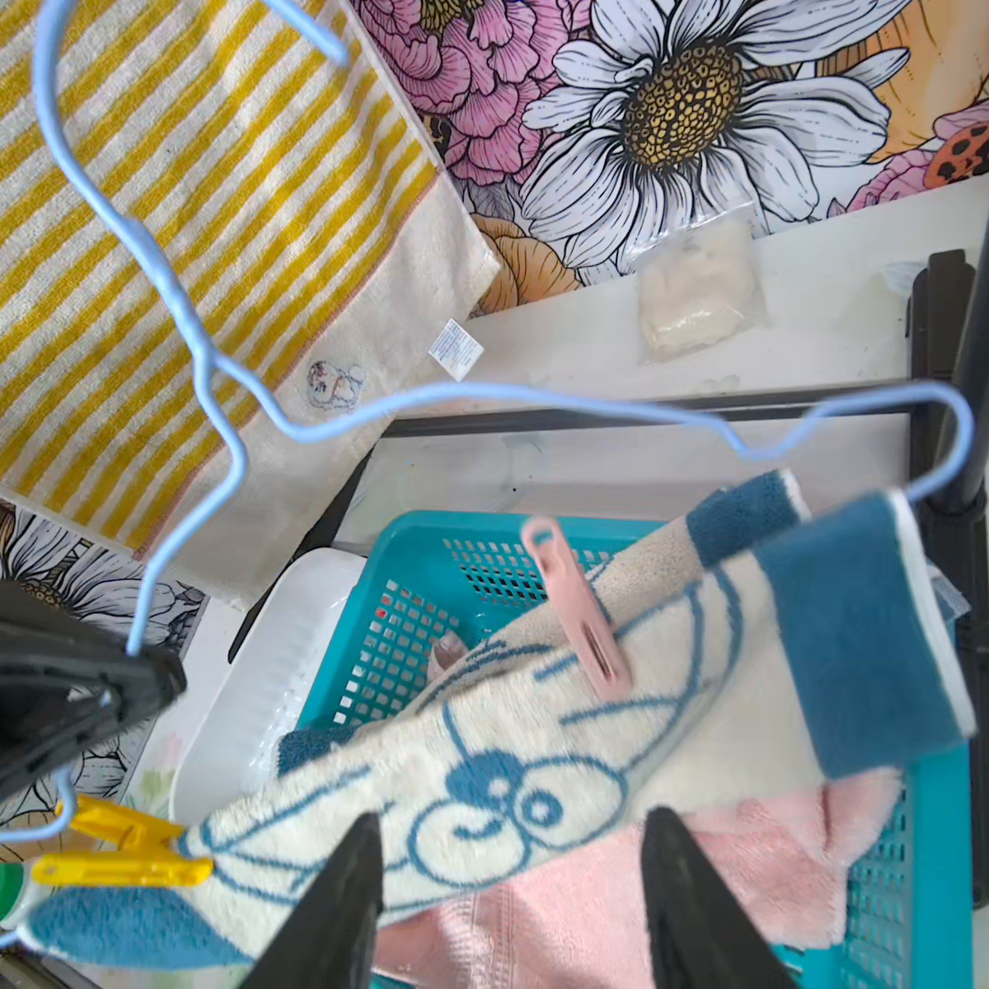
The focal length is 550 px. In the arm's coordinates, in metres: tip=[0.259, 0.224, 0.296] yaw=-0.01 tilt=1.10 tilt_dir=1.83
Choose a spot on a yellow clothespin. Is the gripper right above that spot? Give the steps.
Yellow clothespin: pixel (142, 863)
Where the gripper would land: (749, 879)
Error right in the image ≈ -0.174 m
Error up in the image ≈ 0.000 m
Image right, in the arm's axes = (cos(yaw), sin(yaw)) = (cos(-0.01), sin(-0.01)) = (1.000, -0.010)
Image up, in the arm's axes = (-sin(yaw), cos(yaw)) = (0.010, 1.000)
Move = error right × image right + error up × image up = -0.174 × (1.000, -0.010) + 0.000 × (0.010, 1.000) = (-0.174, 0.002) m
New position = tip + move = (0.259, 0.224) + (-0.174, 0.002) = (0.085, 0.226) m
Distance to move = √((-0.174)² + 0.002²) = 0.174 m
Lined up (within 0.02 m)? 0.174 ≥ 0.02, so no
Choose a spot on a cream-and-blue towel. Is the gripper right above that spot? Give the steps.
Cream-and-blue towel: pixel (775, 616)
Where the gripper would land: (749, 879)
Error right in the image ≈ 0.047 m
Error up in the image ≈ 0.067 m
Image right, in the arm's axes = (cos(yaw), sin(yaw)) = (cos(-0.01), sin(-0.01)) = (1.000, -0.010)
Image up, in the arm's axes = (-sin(yaw), cos(yaw)) = (0.010, 1.000)
Move = error right × image right + error up × image up = 0.047 × (1.000, -0.010) + 0.067 × (0.010, 1.000) = (0.048, 0.067) m
New position = tip + move = (0.259, 0.224) + (0.048, 0.067) = (0.307, 0.291) m
Distance to move = √(0.048² + 0.067²) = 0.082 m
Lined up (within 0.02 m)? 0.082 ≥ 0.02, so no
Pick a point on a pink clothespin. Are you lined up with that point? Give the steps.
Pink clothespin: pixel (571, 599)
Where the gripper would land: (749, 879)
Error right in the image ≈ -0.013 m
Error up in the image ≈ 0.071 m
Image right, in the arm's axes = (cos(yaw), sin(yaw)) = (cos(-0.01), sin(-0.01)) = (1.000, -0.010)
Image up, in the arm's axes = (-sin(yaw), cos(yaw)) = (0.010, 1.000)
Move = error right × image right + error up × image up = -0.013 × (1.000, -0.010) + 0.071 × (0.010, 1.000) = (-0.012, 0.071) m
New position = tip + move = (0.259, 0.224) + (-0.012, 0.071) = (0.247, 0.295) m
Distance to move = √((-0.012)² + 0.071²) = 0.072 m
Lined up (within 0.02 m)? 0.072 ≥ 0.02, so no
